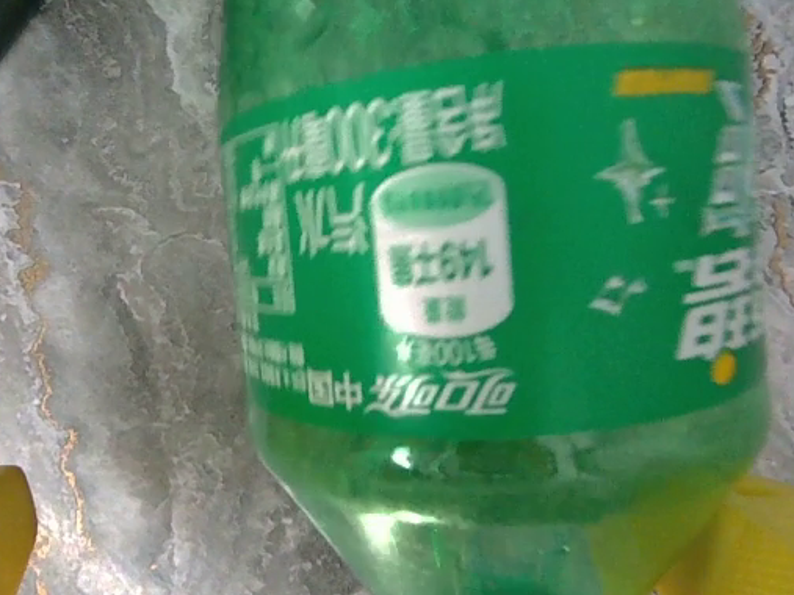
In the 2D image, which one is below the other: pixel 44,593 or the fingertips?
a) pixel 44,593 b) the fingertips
a
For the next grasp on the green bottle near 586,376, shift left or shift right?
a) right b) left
a
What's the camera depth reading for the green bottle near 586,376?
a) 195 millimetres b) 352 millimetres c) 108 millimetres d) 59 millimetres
d
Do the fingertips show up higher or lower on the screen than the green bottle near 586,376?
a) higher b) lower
b
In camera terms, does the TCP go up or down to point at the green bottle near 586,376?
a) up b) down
a
